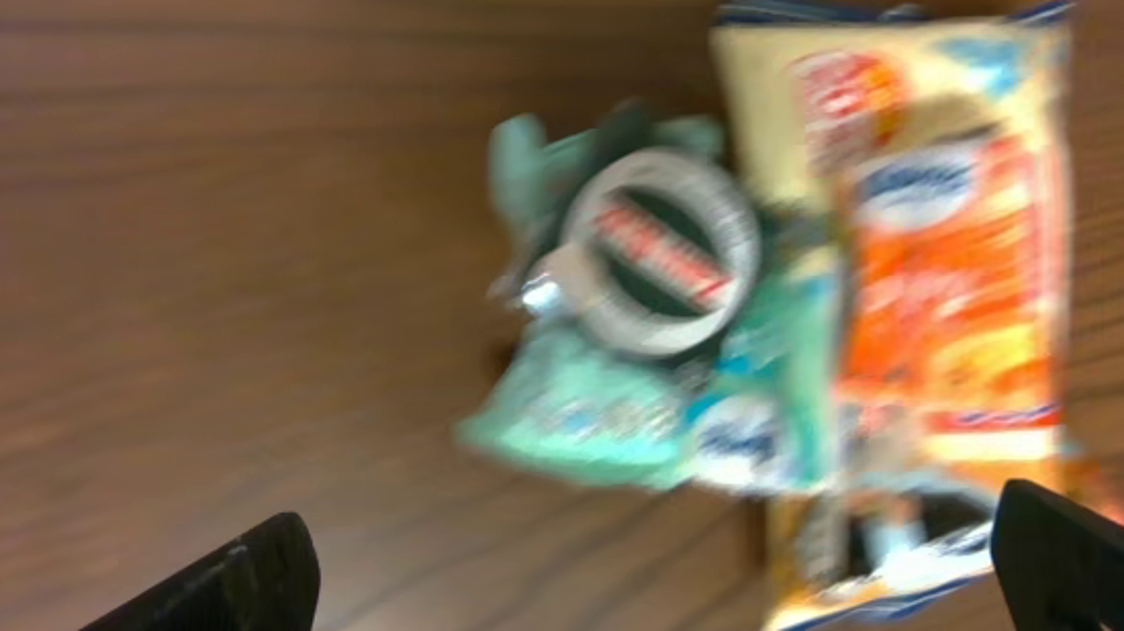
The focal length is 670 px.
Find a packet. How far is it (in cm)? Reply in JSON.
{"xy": [898, 115], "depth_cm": 21.7}
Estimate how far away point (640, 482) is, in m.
0.243
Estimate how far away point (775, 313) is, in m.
0.213
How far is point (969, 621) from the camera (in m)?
0.268
